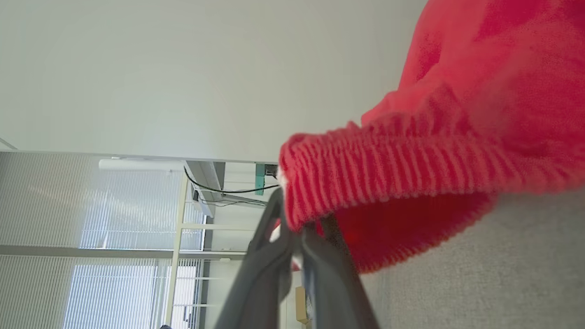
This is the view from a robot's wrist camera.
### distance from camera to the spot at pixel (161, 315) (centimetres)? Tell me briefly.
The camera sees the spot at pixel (161, 315) at a depth of 211.3 centimetres.

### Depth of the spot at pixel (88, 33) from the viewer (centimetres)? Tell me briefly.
The spot at pixel (88, 33) is at a depth of 56.2 centimetres.

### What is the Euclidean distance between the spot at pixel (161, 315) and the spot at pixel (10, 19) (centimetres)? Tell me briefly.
Between the spot at pixel (161, 315) and the spot at pixel (10, 19), the distance is 197.4 centimetres.

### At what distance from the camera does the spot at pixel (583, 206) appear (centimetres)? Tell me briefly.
In this image, the depth of the spot at pixel (583, 206) is roughly 14.4 centimetres.

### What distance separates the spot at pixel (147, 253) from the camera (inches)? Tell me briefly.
The z-distance from the camera to the spot at pixel (147, 253) is 84.9 inches.

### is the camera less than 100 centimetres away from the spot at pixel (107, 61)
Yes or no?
yes

